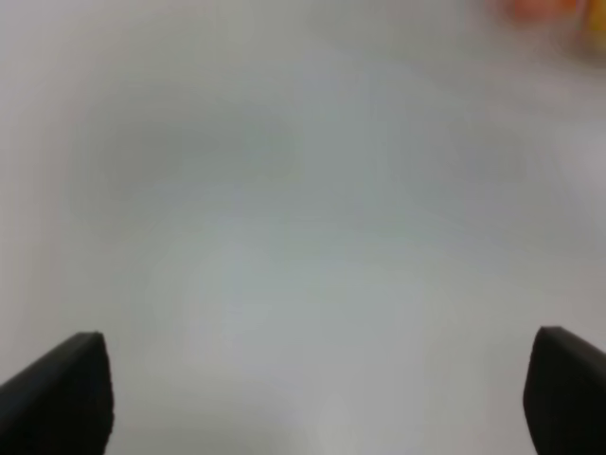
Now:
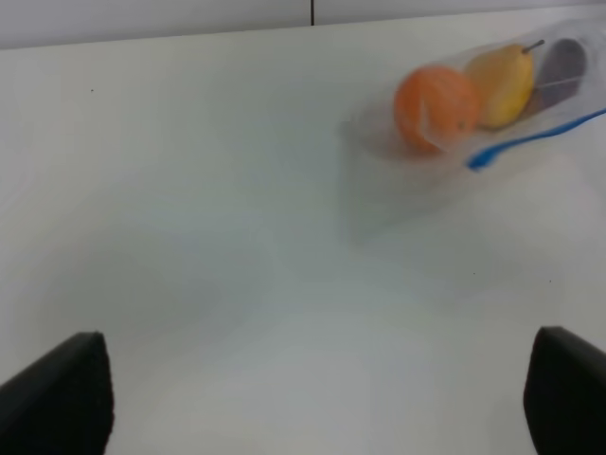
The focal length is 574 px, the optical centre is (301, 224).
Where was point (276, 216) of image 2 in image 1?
[344, 138]
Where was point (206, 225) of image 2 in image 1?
[263, 134]
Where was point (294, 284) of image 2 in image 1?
[352, 229]
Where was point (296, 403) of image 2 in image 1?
[335, 370]
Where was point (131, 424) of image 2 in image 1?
[158, 358]
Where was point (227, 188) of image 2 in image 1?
[292, 90]
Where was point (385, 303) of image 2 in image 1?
[451, 271]
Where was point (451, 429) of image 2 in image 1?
[497, 433]
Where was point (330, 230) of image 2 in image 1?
[403, 168]
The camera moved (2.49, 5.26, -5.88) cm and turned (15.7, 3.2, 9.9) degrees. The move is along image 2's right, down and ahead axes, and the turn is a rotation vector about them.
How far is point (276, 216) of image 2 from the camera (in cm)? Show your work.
Same point in image 1: (344, 138)
Lens distortion: small
Without the rotation = (344, 138) rotated by (-15.7, -3.2, -9.9) degrees = (310, 292)
Parallax in y = 292 - 216 = 76 px
Pixels from centre = 292 - 224 = 68 px
Depth = (focal length * move down - pixels from centre * move ahead) / parallax = (574 * 5.26 - 68 * (-5.88)) / 76 = (3019.24 - (-399.84)) / 76 = 3419.08 / 76 = 45.0 cm
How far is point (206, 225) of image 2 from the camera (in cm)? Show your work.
Same point in image 1: (263, 134)
Lens distortion: small
Without the rotation = (263, 134) rotated by (-15.7, -3.2, -9.9) degrees = (229, 302)
Parallax in y = 302 - 225 = 77 px
Pixels from centre = 302 - 224 = 78 px
Depth = (focal length * move down - pixels from centre * move ahead) / parallax = (574 * 5.26 - 78 * (-5.88)) / 77 = (3019.24 - (-458.64)) / 77 = 3477.88 / 77 = 45.2 cm
